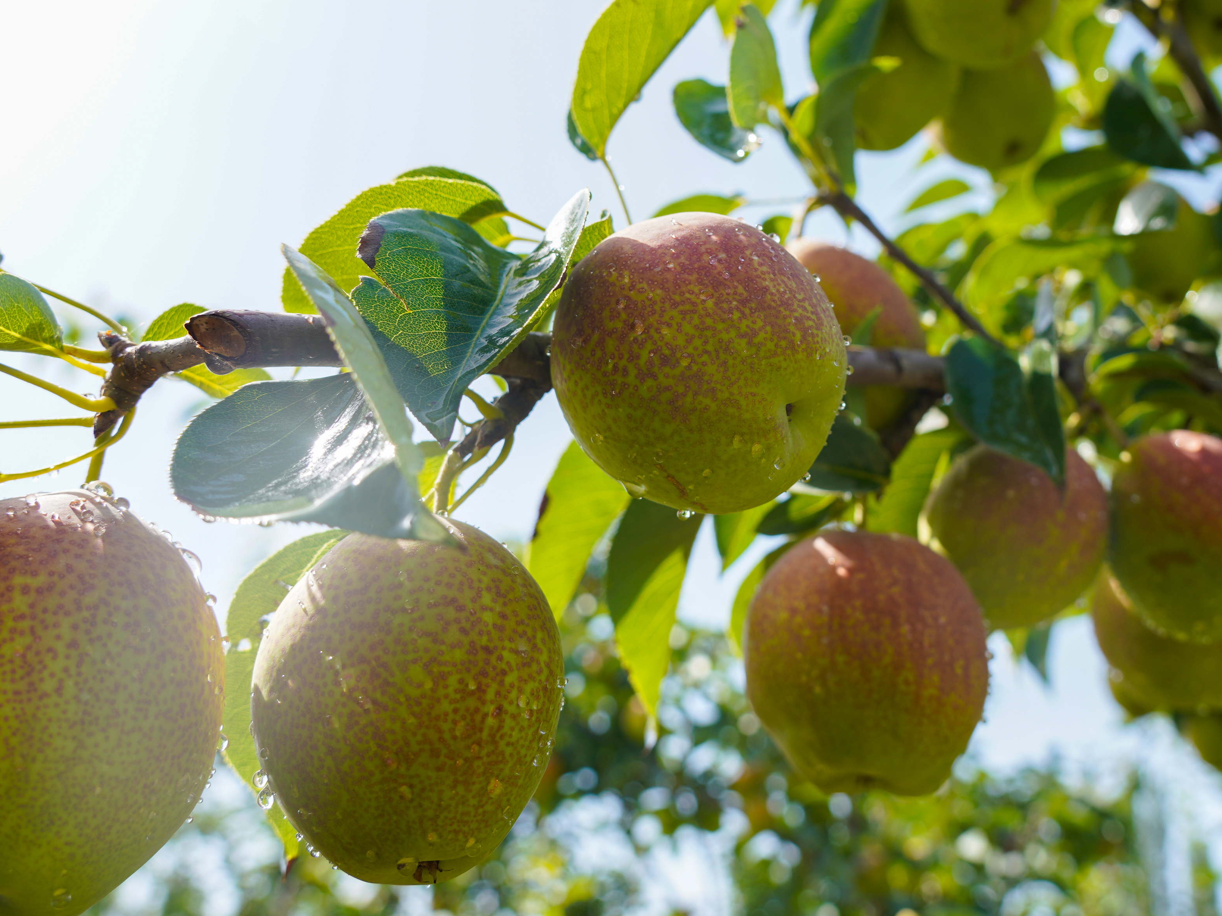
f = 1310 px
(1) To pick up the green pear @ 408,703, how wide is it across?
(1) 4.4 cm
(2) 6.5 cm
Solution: 2
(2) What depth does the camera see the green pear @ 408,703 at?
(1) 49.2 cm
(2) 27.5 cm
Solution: 2
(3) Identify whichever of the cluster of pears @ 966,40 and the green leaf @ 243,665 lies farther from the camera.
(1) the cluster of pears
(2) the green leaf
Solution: 1
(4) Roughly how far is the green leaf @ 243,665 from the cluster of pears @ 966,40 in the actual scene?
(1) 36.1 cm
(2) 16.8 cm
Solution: 1
